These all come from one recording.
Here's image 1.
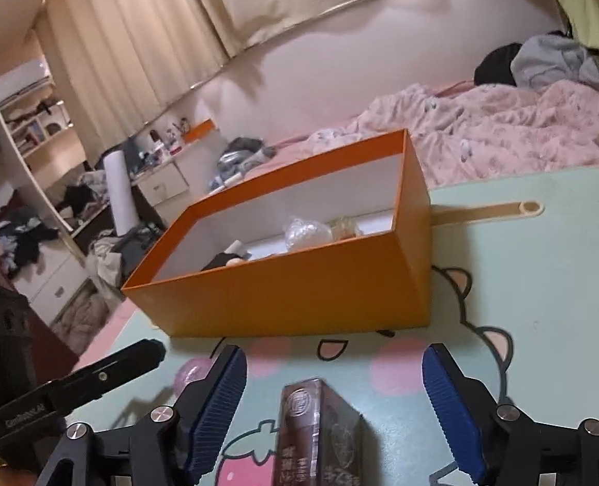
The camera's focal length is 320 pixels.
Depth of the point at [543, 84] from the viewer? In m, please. 0.755
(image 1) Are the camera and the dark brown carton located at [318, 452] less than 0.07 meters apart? No
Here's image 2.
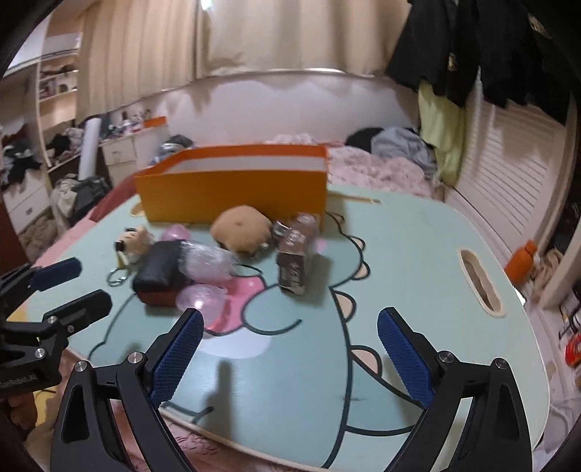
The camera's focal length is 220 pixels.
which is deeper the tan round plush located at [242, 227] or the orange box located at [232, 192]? orange box
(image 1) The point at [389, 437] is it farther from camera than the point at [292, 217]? No
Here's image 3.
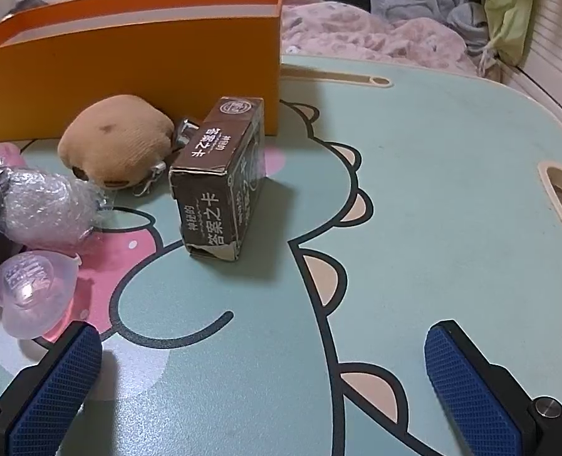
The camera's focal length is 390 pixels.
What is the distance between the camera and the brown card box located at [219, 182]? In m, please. 0.114
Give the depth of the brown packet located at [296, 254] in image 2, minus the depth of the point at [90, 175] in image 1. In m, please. -1.779
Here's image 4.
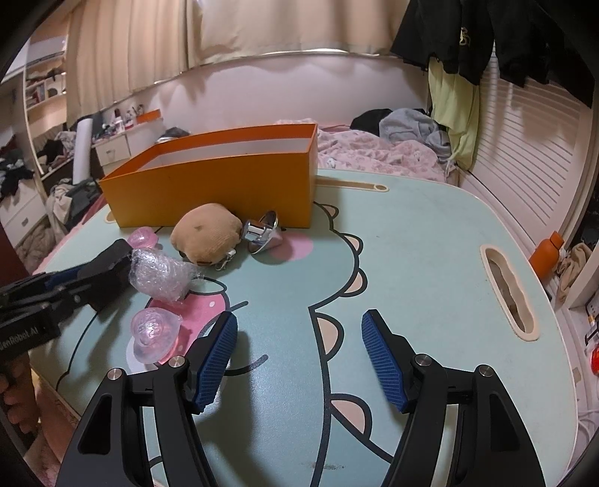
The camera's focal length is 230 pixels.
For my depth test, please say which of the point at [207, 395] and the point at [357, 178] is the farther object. point at [357, 178]
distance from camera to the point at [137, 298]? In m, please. 0.139
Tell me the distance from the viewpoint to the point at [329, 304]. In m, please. 0.134
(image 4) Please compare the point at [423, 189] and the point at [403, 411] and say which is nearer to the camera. point at [403, 411]
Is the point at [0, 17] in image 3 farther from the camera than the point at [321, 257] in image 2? Yes
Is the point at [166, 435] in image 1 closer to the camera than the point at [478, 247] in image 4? Yes
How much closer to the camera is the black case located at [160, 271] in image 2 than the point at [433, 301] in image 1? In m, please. 0.025
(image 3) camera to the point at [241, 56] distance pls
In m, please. 0.172
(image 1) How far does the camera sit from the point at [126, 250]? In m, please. 1.684
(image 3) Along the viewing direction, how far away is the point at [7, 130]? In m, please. 0.197
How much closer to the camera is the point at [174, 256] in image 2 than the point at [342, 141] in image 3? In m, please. 0.047
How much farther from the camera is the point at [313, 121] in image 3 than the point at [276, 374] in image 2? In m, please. 0.105
